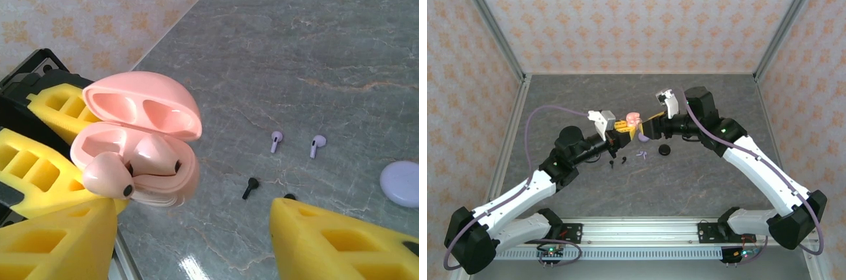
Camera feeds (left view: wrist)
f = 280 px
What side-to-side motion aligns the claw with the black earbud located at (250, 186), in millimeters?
81 millimeters right
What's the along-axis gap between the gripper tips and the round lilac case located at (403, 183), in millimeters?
163 millimeters
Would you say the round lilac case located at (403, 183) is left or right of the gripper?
right
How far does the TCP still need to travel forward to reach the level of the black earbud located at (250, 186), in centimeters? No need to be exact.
23 centimeters
